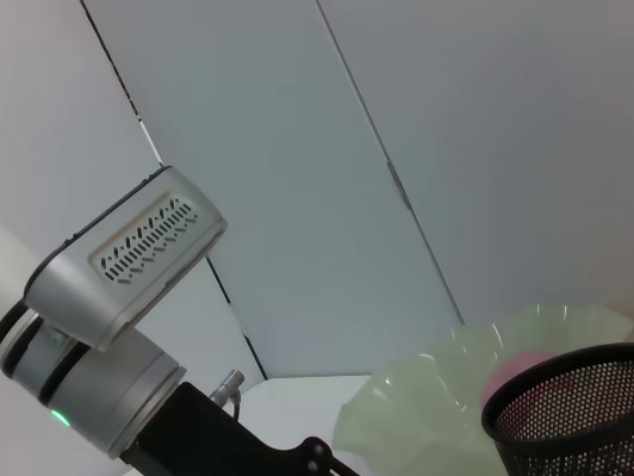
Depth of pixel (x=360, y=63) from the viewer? around 23.4 inches
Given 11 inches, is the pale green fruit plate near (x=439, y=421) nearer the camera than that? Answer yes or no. no
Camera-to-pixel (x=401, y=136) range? around 23.6 inches
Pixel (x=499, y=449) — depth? around 11.5 inches
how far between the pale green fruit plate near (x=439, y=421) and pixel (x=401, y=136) around 9.0 inches
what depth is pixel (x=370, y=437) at around 20.8 inches
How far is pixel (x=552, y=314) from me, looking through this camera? around 21.7 inches
